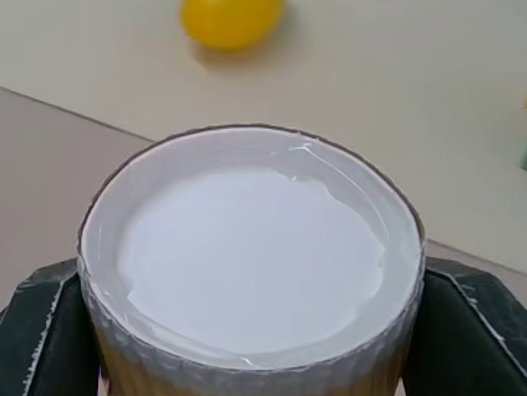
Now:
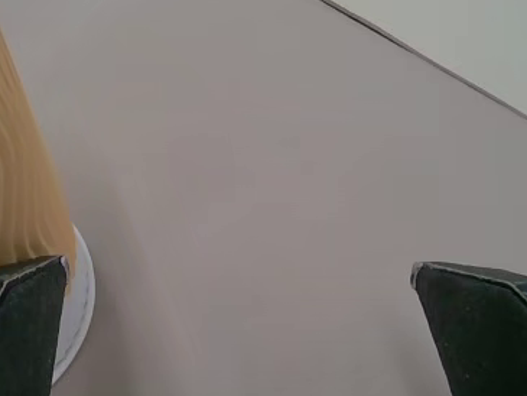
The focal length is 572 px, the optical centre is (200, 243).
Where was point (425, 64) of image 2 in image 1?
hidden
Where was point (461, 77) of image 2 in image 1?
hidden
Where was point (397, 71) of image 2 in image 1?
hidden
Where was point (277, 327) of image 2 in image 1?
out of view
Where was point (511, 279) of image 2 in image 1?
on the gripper
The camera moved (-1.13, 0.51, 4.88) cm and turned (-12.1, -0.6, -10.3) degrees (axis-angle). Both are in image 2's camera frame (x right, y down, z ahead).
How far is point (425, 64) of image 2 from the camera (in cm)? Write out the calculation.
Match in image 1: hidden, so can't triangulate
Depth ~ 22.8 cm
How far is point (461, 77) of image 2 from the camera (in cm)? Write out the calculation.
Match in image 1: hidden, so can't triangulate
Depth ~ 22.5 cm
